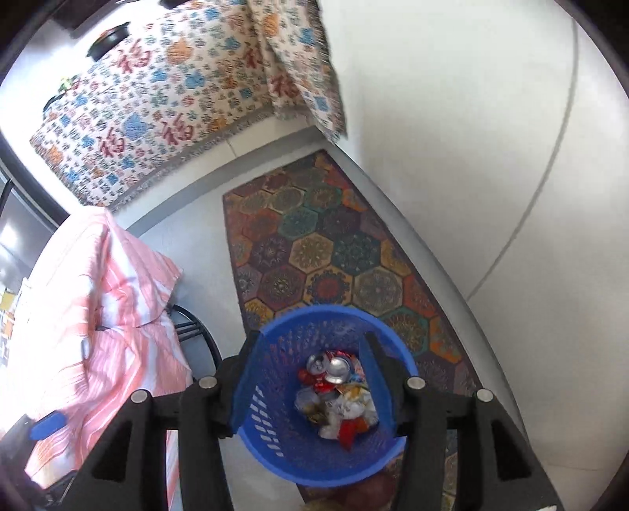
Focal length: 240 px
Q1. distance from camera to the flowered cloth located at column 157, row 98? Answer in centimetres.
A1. approx. 54.4 centimetres

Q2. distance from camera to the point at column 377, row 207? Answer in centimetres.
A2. approx. 70.7 centimetres

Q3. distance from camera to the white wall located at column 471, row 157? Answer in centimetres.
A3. approx. 25.9 centimetres

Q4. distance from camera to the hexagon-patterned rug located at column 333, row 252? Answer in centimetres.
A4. approx. 67.0 centimetres

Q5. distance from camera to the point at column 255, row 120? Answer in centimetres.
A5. approx. 79.3 centimetres

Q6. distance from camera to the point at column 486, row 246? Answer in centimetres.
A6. approx. 31.1 centimetres

